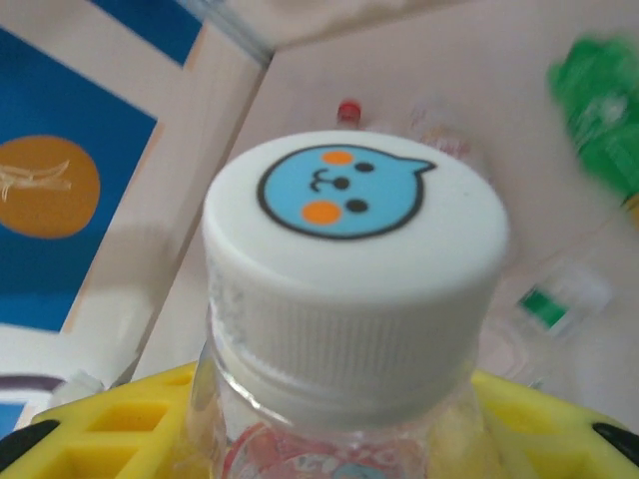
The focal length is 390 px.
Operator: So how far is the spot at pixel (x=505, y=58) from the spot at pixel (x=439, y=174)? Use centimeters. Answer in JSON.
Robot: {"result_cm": 43.0}
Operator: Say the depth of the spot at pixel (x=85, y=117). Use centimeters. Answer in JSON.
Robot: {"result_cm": 62.9}
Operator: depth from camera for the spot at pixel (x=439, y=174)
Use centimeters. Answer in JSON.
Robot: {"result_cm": 7.2}
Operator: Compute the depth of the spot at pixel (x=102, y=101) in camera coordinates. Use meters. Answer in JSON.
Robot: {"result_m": 0.641}
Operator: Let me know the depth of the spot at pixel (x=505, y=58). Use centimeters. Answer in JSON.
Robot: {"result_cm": 41.8}
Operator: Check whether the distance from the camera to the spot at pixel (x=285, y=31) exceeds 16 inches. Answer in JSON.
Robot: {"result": true}
